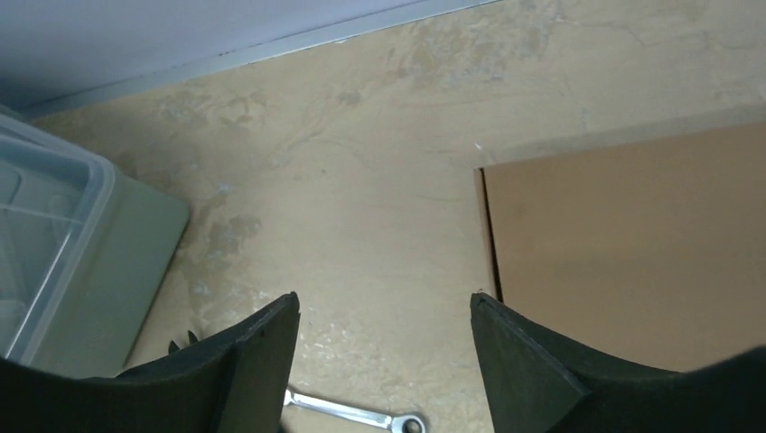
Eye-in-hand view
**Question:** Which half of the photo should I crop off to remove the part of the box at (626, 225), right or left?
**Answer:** right

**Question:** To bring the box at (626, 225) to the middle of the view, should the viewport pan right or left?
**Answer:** right

